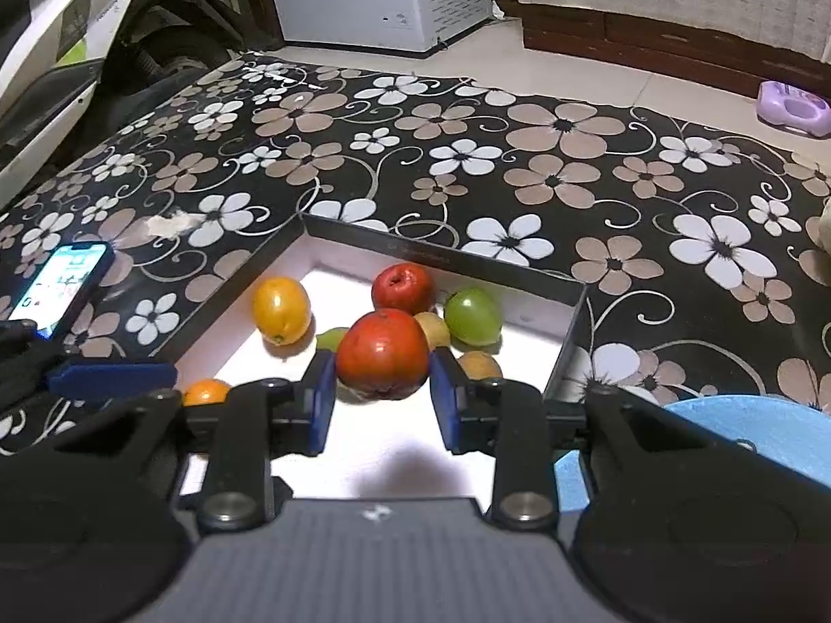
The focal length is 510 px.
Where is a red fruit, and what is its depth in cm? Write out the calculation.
Location: (384, 351)
Edge pixels: (382, 310), (382, 398)
Apparent size = 398 − 310 = 88 px
Actual size ≈ 2.6 cm
Depth = focal length × actual size ÷ apparent size = 510 × 2.6 ÷ 88 = 15.1 cm
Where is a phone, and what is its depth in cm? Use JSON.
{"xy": [65, 280], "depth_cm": 35.3}
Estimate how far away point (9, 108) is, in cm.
85.3
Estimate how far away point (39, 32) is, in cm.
83.2
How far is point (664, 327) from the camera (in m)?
0.24
